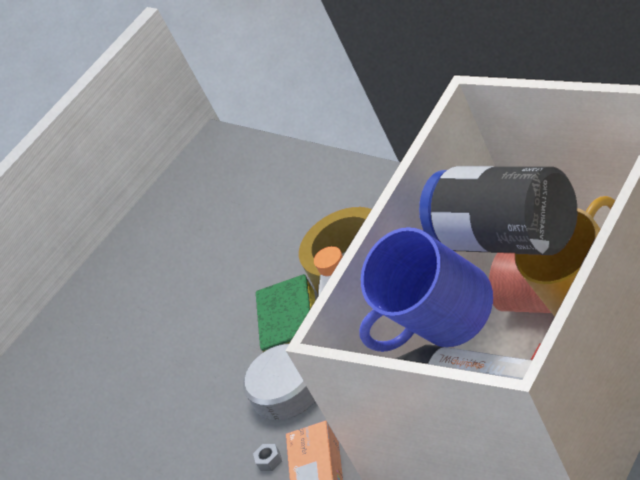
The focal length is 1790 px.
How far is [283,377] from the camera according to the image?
1933 millimetres

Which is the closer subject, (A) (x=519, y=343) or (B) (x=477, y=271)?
(B) (x=477, y=271)

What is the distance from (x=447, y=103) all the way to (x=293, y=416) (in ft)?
1.231

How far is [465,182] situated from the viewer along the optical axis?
5.688 ft

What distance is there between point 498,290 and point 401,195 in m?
0.161

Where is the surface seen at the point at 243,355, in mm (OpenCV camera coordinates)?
(-87, 131, 2035)

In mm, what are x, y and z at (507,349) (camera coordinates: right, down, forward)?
(197, 115, 1882)

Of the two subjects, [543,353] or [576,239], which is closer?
[543,353]

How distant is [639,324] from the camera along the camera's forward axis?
1.699 metres

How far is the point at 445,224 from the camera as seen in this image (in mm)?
1743

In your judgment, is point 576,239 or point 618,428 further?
point 576,239

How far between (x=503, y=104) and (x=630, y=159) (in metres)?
0.142

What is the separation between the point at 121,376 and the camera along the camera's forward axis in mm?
2089

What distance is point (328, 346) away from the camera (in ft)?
5.651

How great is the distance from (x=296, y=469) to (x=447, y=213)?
31.2 cm

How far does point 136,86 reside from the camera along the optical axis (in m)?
2.274

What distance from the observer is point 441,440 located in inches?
65.83
